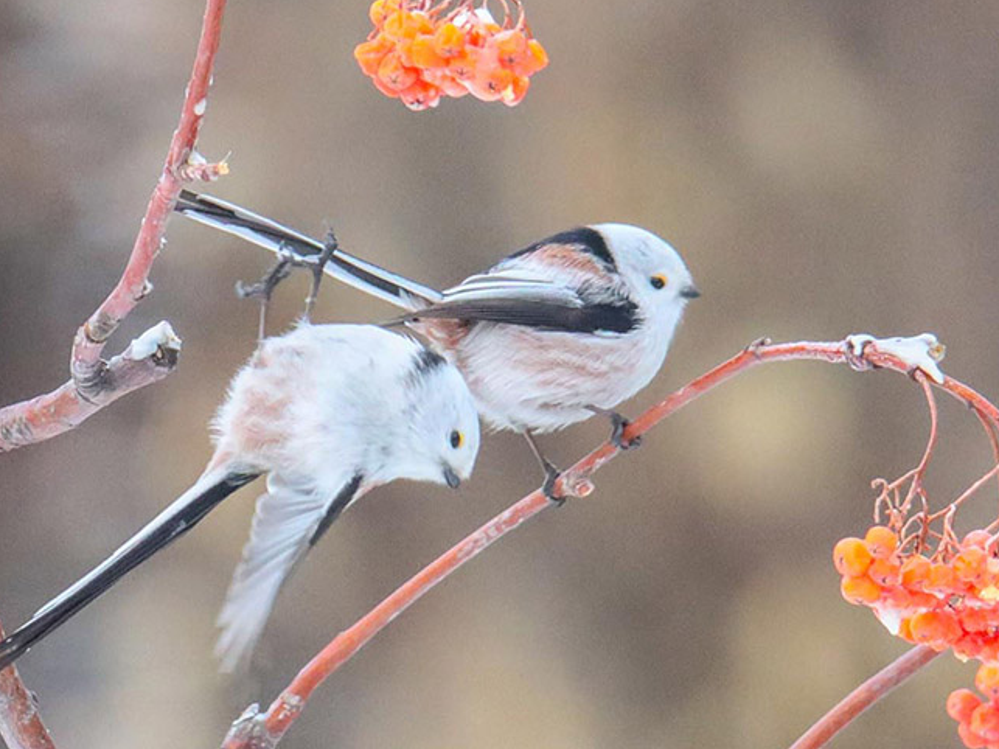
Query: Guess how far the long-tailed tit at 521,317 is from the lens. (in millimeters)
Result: 658
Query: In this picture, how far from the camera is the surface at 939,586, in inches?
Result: 21.1
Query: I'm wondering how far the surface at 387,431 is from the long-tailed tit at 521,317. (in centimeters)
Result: 7.3
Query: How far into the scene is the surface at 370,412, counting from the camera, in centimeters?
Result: 60.5
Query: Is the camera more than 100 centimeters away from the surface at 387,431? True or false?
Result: false
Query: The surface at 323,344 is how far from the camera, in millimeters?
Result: 619
